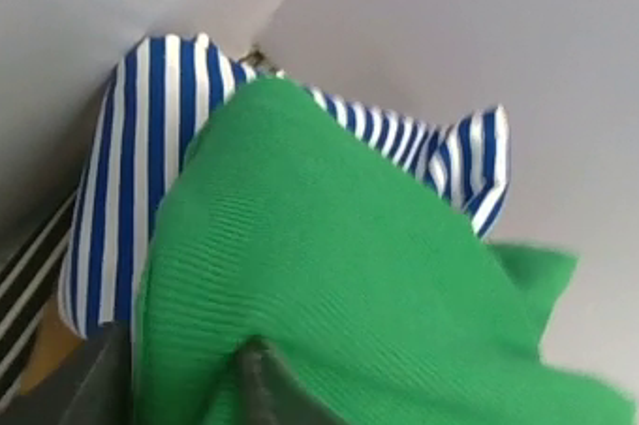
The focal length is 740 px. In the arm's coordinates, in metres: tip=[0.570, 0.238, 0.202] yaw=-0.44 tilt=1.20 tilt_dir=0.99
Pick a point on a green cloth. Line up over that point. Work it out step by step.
Green cloth: pixel (294, 241)
Going straight down, the gripper lands at: (180, 341)
Offset right in the image ≈ 0.022 m
Offset up in the image ≈ 0.020 m
Image right, in the arm's axes = (cos(yaw), sin(yaw)) = (cos(-0.44), sin(-0.44)) = (0.905, -0.426)
Image up, in the arm's axes = (-sin(yaw), cos(yaw)) = (0.426, 0.905)
Move = offset right × image right + offset up × image up = 0.022 × (0.905, -0.426) + 0.020 × (0.426, 0.905) = (0.028, 0.009) m
Goal = tip + move = (0.570, 0.238) + (0.028, 0.009) = (0.598, 0.247) m
Length of the move = √(0.028² + 0.009²) = 0.029 m
Lined up to begin with (within 0.02 m)? 0.029 ≥ 0.02, so no
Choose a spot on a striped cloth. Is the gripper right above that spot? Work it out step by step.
Striped cloth: pixel (168, 83)
Going straight down, the gripper lands at: (180, 341)
Offset right in the image ≈ 0.012 m
Offset up in the image ≈ 0.091 m
Image right, in the arm's axes = (cos(yaw), sin(yaw)) = (cos(-0.44), sin(-0.44)) = (0.905, -0.426)
Image up, in the arm's axes = (-sin(yaw), cos(yaw)) = (0.426, 0.905)
Move = offset right × image right + offset up × image up = 0.012 × (0.905, -0.426) + 0.091 × (0.426, 0.905) = (0.050, 0.077) m
Goal = tip + move = (0.570, 0.238) + (0.050, 0.077) = (0.620, 0.315) m
Length of the move = √(0.050² + 0.077²) = 0.092 m
Lined up (within 0.02 m)? 0.092 ≥ 0.02, so no
